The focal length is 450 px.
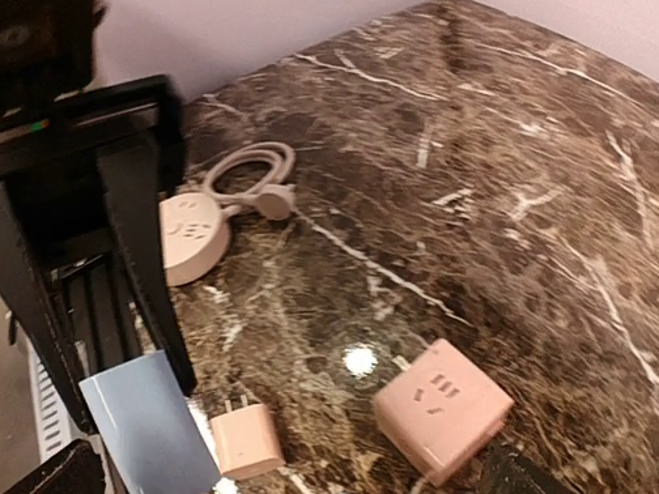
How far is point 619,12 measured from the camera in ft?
1.630

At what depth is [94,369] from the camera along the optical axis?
0.359m

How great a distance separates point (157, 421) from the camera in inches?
4.22

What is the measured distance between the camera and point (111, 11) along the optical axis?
1.784ft

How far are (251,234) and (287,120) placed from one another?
19.3 cm

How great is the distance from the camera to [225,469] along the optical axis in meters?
0.261

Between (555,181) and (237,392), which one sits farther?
(555,181)

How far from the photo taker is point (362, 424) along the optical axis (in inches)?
11.59

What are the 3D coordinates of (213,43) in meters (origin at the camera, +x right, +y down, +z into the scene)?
(-0.183, -0.331, 0.661)

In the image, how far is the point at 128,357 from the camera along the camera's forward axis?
1.189 ft

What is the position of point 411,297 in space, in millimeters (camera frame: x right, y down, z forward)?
(66, 40, 355)

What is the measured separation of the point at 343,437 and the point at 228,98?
0.518 meters

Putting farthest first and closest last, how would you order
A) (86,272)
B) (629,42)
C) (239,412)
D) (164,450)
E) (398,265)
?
(629,42) → (86,272) → (398,265) → (239,412) → (164,450)

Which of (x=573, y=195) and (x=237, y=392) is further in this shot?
(x=573, y=195)

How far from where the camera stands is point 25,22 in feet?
0.220

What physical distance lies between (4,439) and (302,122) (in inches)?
19.43

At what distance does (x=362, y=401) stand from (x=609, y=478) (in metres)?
0.184

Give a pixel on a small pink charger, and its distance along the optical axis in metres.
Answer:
[245, 439], 0.273 metres
